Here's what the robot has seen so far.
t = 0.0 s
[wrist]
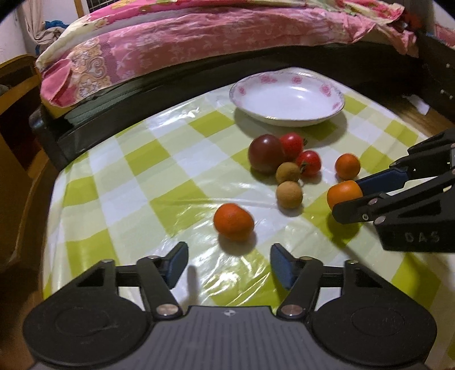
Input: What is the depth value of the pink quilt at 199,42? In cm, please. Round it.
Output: 30 cm.
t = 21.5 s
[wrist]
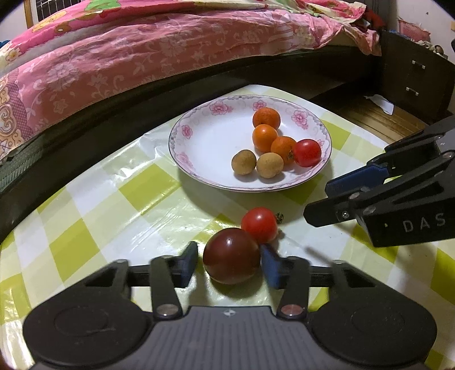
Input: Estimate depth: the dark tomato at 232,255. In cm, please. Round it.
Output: 13 cm.
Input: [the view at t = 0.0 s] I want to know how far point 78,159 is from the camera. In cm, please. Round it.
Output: 29 cm.
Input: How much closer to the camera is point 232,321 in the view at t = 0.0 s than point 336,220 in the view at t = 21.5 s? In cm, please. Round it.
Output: 7 cm.
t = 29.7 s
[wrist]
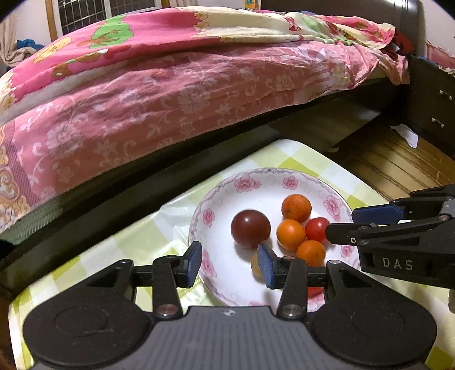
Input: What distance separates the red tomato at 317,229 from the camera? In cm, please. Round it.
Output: 20 cm.
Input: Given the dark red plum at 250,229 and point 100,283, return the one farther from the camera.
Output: The dark red plum at 250,229.
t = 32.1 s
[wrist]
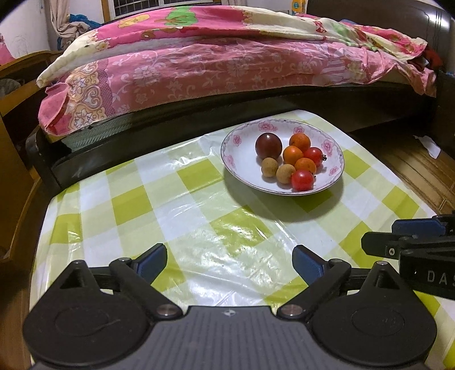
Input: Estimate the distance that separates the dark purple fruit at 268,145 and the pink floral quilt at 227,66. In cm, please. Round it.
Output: 17 cm.
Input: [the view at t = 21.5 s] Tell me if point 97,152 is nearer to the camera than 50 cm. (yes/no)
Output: Yes.
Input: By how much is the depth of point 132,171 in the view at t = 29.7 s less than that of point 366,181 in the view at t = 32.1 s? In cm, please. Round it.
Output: 4 cm.
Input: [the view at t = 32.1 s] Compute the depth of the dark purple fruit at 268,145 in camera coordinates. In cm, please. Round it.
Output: 29 cm.
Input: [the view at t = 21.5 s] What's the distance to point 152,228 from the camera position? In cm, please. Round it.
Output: 19 cm.
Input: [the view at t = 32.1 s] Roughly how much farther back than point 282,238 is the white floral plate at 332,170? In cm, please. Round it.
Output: 4 cm.
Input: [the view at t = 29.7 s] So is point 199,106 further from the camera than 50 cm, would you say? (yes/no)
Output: No.
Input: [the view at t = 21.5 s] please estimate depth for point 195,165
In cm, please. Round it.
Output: 22 cm.
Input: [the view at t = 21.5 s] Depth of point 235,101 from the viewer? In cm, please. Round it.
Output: 28 cm.
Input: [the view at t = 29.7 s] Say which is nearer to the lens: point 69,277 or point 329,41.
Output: Point 69,277.
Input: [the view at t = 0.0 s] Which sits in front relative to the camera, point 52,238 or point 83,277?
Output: Point 83,277.
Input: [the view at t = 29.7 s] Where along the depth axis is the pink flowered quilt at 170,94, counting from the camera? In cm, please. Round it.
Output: 22 cm.
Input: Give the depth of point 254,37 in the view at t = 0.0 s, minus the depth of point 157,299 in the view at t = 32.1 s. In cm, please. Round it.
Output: 28 cm.
